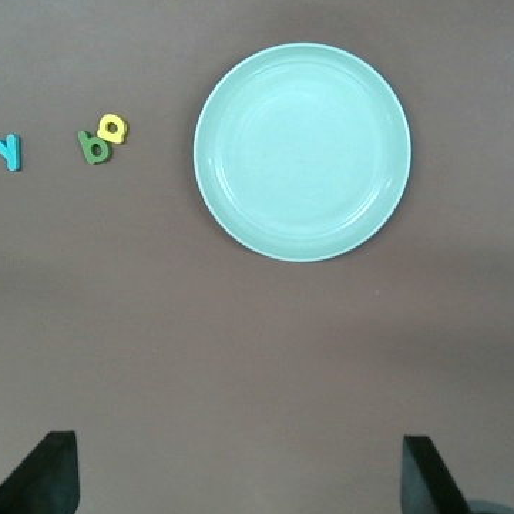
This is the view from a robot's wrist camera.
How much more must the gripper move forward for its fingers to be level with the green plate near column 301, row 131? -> Around 0.366m forward.
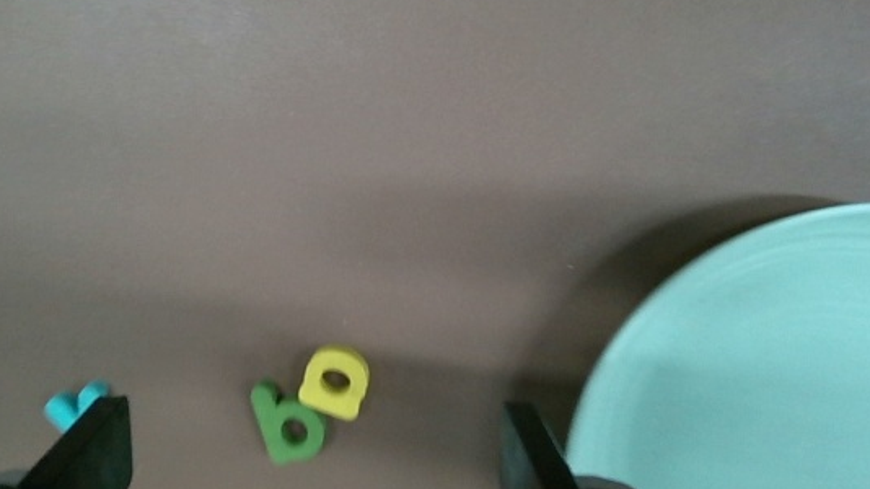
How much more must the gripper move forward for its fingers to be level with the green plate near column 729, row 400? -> Around 0.055m forward.
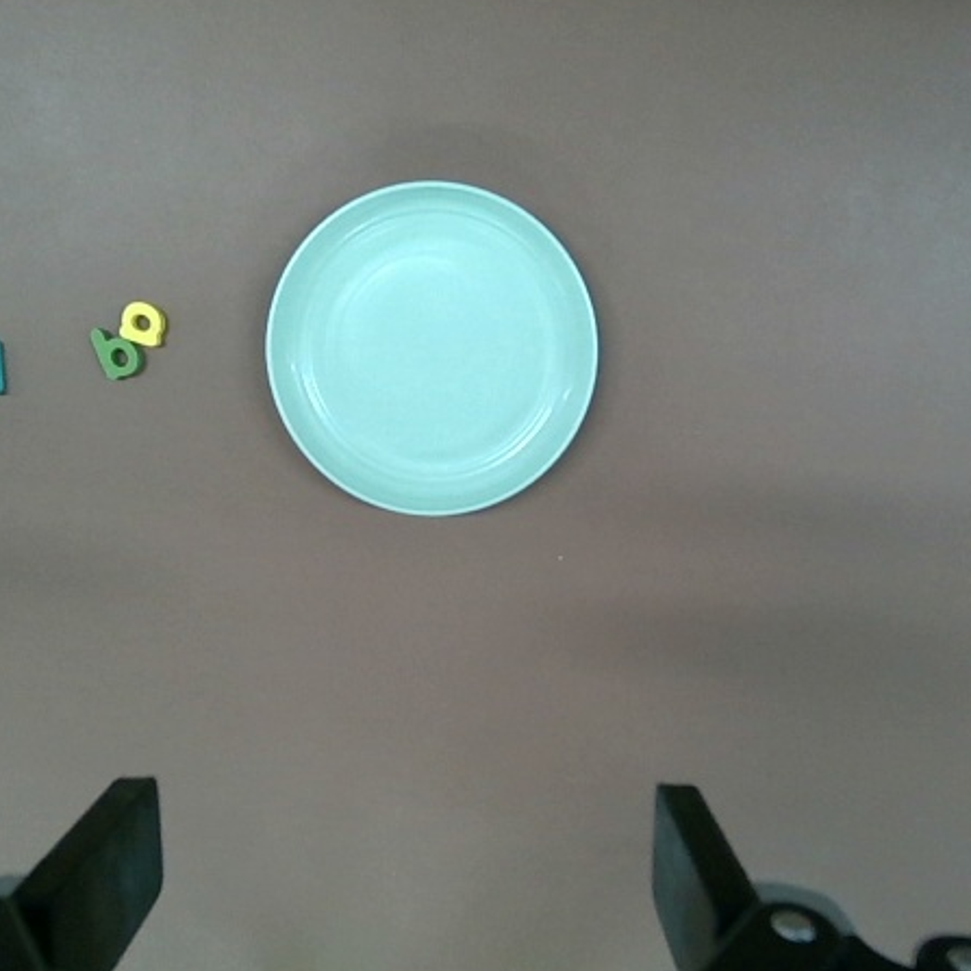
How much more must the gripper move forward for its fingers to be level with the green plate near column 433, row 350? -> Around 0.370m forward.
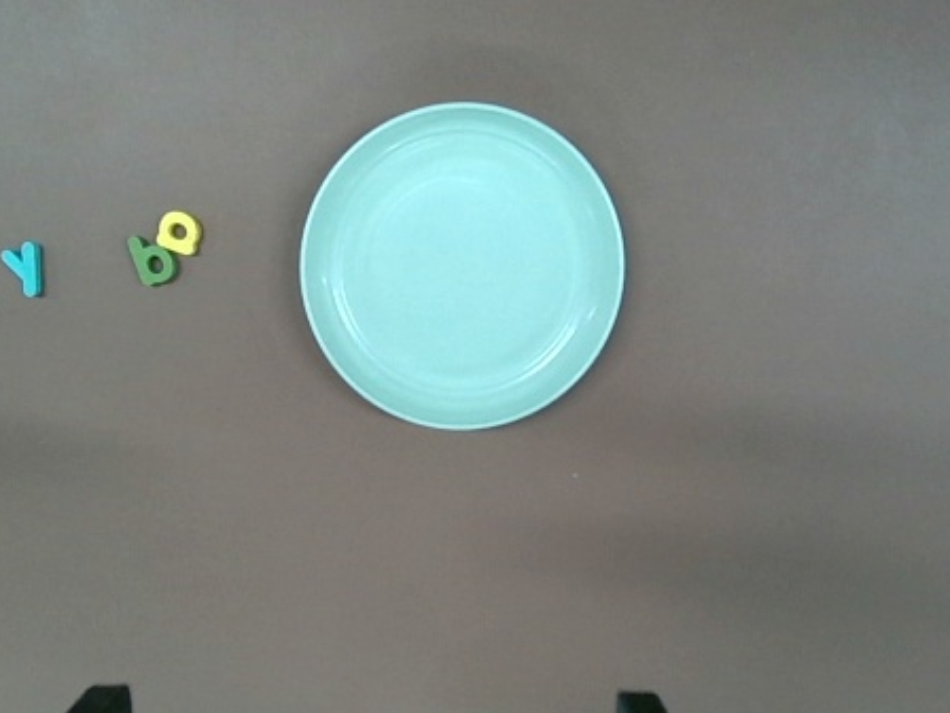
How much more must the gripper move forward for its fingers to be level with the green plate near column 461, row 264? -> Around 0.368m forward.
